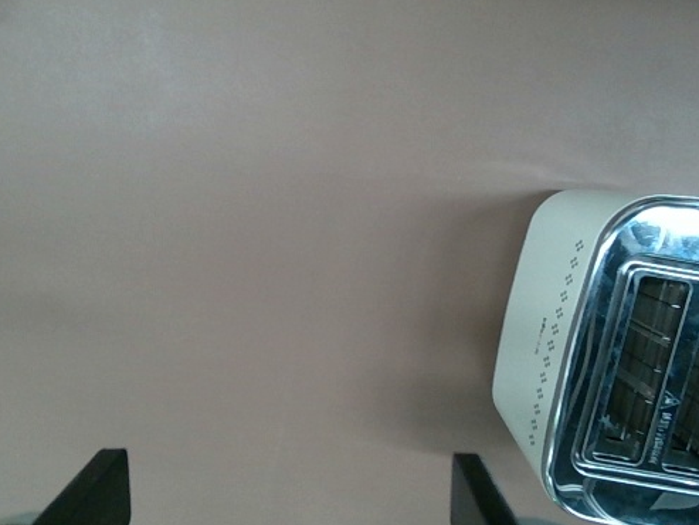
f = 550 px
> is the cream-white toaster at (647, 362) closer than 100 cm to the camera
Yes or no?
yes
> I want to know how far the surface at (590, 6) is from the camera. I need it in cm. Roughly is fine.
52 cm
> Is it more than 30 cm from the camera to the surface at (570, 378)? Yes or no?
yes
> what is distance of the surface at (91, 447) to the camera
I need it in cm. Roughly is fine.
59 cm
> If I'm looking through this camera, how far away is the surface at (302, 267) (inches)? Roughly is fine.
22 in
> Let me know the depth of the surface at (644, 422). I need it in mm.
415 mm
